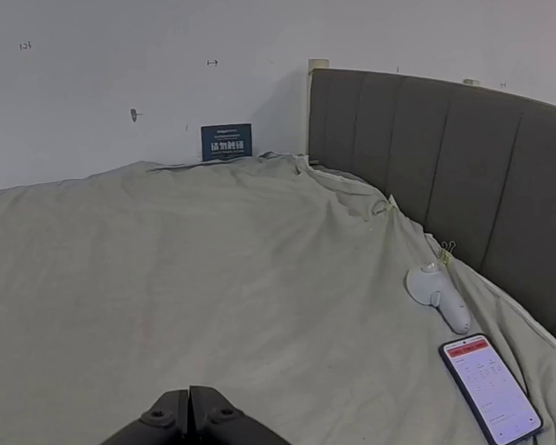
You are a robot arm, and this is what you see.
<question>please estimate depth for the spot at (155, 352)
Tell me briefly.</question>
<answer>0.395 meters, roughly.</answer>
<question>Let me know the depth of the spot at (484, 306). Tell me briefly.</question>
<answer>0.463 meters, roughly.</answer>
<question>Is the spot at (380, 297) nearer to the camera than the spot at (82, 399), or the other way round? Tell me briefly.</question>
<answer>The spot at (82, 399), I think.</answer>
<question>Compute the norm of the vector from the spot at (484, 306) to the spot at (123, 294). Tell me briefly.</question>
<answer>Around 0.530 meters, point to point.</answer>
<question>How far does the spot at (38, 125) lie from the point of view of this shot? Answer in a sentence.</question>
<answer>Its depth is about 0.959 meters.</answer>
